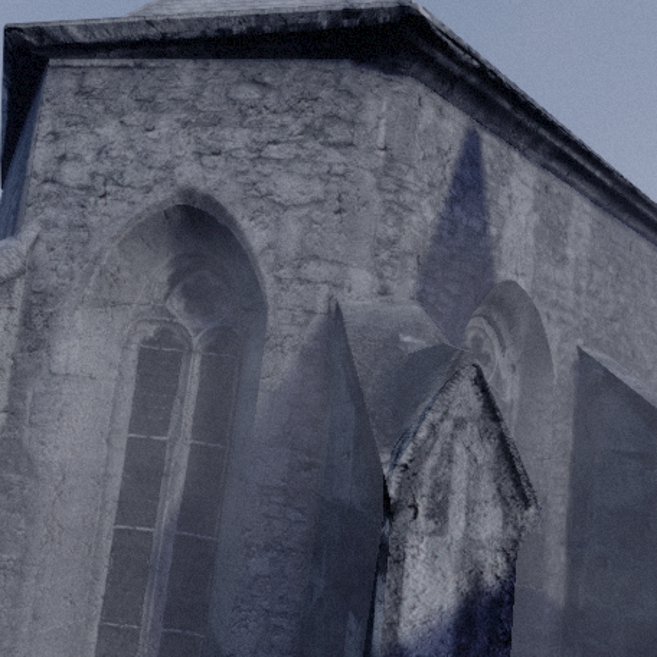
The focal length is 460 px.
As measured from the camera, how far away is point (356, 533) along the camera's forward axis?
1.99m

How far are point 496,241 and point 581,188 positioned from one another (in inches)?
56.7

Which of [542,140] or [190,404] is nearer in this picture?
[190,404]

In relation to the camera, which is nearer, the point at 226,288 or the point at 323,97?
the point at 323,97

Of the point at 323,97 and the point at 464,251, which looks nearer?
the point at 323,97

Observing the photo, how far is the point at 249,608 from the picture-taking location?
8.40 ft

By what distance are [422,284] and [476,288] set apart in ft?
1.92

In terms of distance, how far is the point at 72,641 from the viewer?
2823mm

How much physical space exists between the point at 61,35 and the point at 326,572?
4.00 m

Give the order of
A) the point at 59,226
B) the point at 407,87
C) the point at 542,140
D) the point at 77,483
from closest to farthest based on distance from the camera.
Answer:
the point at 77,483
the point at 59,226
the point at 407,87
the point at 542,140

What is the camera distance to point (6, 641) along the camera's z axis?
2587 millimetres

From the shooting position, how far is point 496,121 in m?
3.89

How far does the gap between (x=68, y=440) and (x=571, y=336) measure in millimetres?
4278

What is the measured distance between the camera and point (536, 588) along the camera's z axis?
389cm

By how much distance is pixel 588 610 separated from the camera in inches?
156

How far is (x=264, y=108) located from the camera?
3.22m

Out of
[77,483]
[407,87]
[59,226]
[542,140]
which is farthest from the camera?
[542,140]

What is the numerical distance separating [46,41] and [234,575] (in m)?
3.95

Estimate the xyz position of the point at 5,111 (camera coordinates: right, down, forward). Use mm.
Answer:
(-3026, -2015, 4126)

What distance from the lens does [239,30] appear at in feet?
10.5

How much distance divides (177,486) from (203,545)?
0.45 metres

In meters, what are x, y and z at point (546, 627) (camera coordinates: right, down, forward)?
(1.78, 2.48, 3.87)

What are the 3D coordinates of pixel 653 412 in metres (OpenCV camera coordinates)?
(2.58, 0.70, 4.00)
